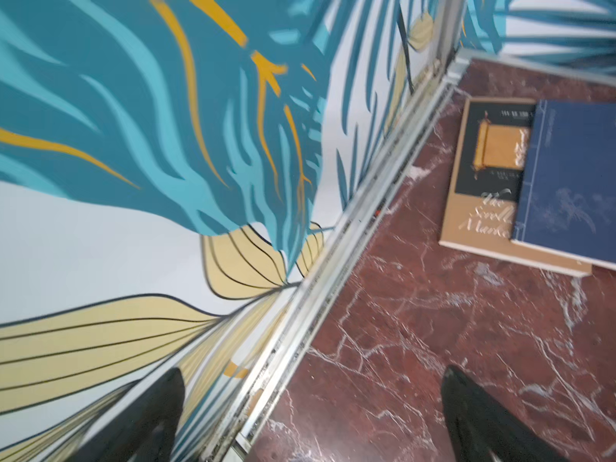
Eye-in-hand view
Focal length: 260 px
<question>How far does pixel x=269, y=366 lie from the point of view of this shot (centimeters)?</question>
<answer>36.7 centimeters.</answer>
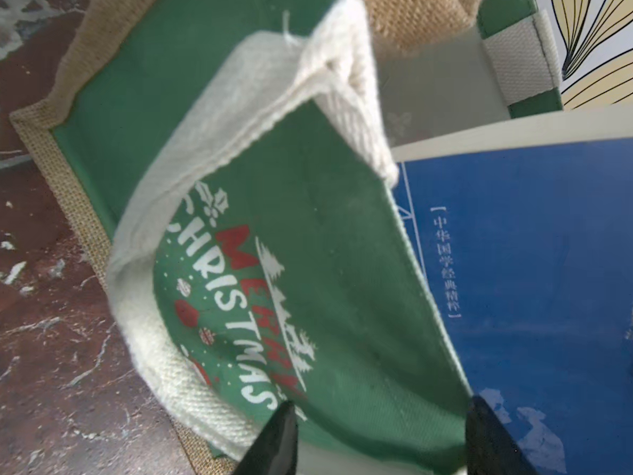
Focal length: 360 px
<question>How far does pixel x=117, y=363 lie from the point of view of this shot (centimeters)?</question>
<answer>26.1 centimeters.</answer>
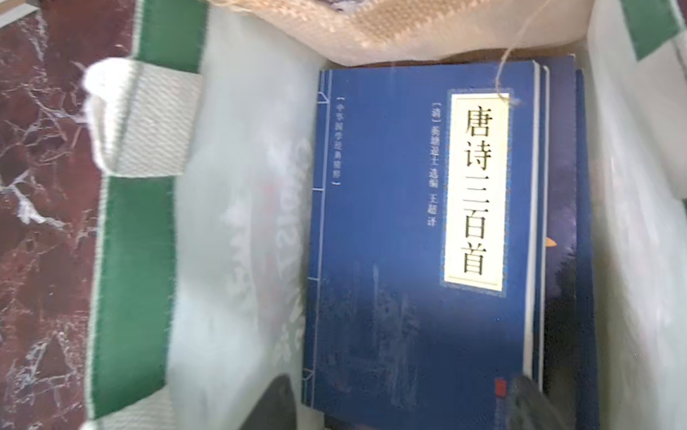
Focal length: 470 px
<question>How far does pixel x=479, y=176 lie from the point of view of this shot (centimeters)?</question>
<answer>23.1 centimeters.</answer>
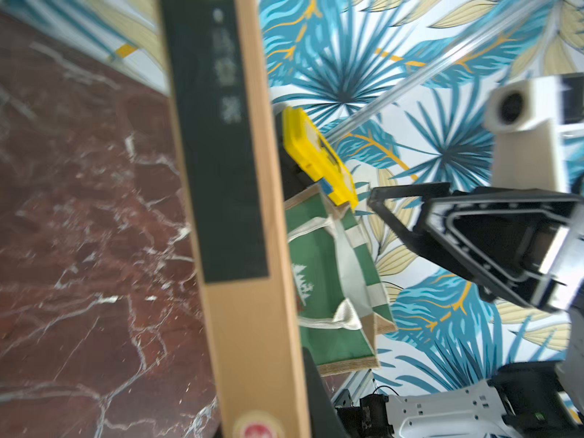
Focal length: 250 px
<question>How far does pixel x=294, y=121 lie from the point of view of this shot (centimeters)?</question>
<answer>66.3 centimeters.</answer>
